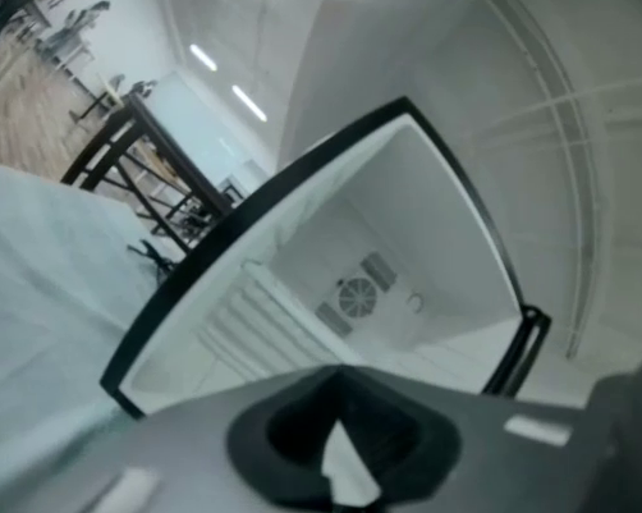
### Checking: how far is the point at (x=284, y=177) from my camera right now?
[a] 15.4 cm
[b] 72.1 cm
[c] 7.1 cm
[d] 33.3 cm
a

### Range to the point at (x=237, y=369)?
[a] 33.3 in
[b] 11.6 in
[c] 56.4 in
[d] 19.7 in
b

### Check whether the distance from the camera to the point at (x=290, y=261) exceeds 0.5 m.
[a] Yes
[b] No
b

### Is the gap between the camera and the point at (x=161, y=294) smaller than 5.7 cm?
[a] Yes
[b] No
b

